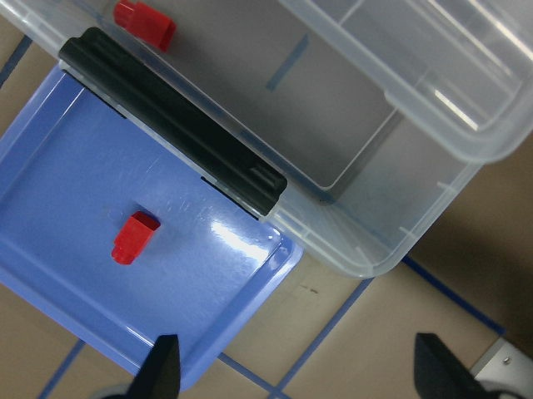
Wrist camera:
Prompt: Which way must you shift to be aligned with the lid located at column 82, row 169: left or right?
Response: left

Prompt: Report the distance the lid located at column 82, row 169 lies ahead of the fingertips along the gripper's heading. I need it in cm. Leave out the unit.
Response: 29.1

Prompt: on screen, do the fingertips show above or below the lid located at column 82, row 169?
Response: below

